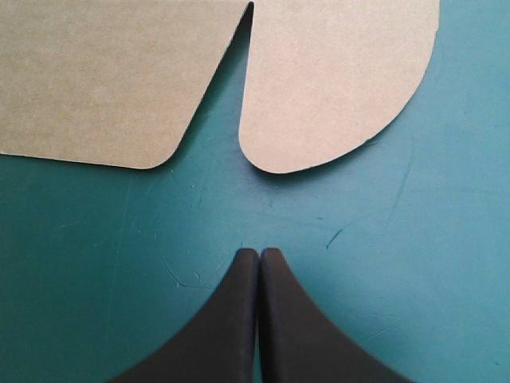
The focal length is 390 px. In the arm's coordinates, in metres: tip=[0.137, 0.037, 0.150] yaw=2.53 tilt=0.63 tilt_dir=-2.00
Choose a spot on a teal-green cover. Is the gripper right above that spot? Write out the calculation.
Teal-green cover: at (96, 264)
Where the gripper would land: (275, 276)
Gap right in the image ≈ -0.092 m
Gap up in the image ≈ 0.005 m
Image right, in the arm's axes = (cos(yaw), sin(yaw)) = (cos(2.53), sin(2.53)) = (-0.819, 0.574)
Image up, in the arm's axes = (-sin(yaw), cos(yaw)) = (-0.574, -0.819)
Move = gap right · image right + gap up · image up = -0.092 · (-0.819, 0.574) + 0.005 · (-0.574, -0.819) = (0.072, -0.057) m
New position = tip + move = (0.137, 0.037) + (0.072, -0.057) = (0.209, -0.020) m
Distance to move = √(0.072² + (-0.057)²) = 0.092 m
Lined up (within 0.02 m)? 0.092 ≥ 0.02, so no
